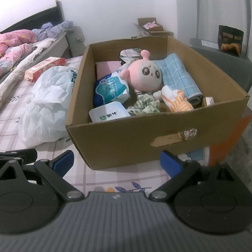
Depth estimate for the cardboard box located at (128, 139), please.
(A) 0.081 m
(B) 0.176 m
(B) 0.176 m

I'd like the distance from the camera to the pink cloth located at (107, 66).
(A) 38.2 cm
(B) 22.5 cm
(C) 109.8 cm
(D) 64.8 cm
(A) 38.2 cm

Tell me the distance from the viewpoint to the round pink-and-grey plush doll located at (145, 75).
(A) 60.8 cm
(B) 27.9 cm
(B) 27.9 cm

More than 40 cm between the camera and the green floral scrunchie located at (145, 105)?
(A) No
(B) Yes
(A) No

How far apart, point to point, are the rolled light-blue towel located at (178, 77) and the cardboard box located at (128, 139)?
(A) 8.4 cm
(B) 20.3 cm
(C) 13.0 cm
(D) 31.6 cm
(B) 20.3 cm

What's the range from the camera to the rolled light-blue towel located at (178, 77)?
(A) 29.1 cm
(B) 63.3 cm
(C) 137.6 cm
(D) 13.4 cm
(A) 29.1 cm

